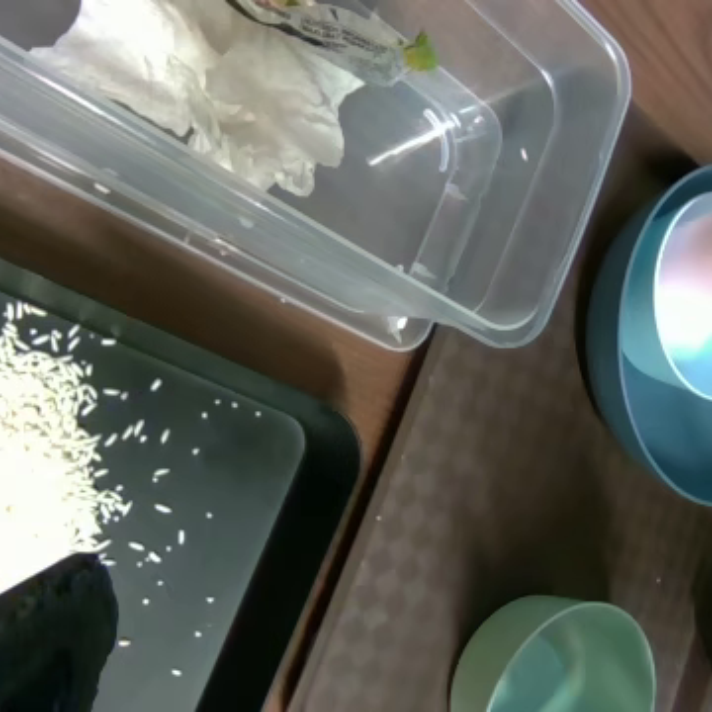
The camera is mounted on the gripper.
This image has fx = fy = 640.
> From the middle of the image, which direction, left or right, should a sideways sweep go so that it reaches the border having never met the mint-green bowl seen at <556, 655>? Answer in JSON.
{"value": "left"}
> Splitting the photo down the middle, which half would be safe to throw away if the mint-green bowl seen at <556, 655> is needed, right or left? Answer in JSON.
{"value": "left"}
